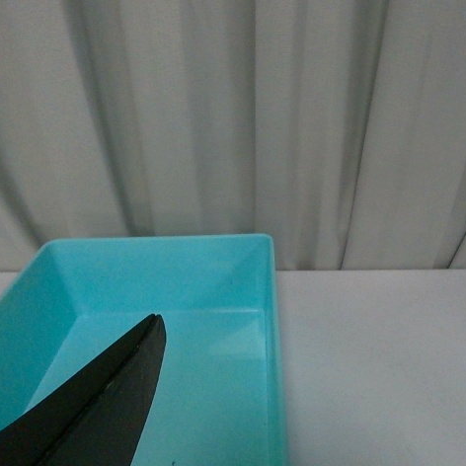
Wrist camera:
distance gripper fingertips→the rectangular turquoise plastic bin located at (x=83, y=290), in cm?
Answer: Something like 41.7 centimetres.
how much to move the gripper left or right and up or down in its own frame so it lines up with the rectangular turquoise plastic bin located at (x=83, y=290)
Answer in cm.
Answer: You'd move 23.4 centimetres to the left and 20.8 centimetres down.
